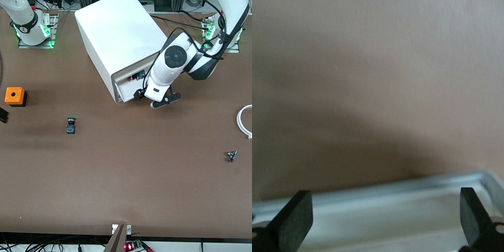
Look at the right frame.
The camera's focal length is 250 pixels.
How far does the hand have to reach forward to get level with the drawer located at (389, 191), in centimeters? A rough figure will do. Use a full sentence.
Answer:
The remaining forward travel before the fingers are even with the drawer located at (389, 191) is 11 centimeters.
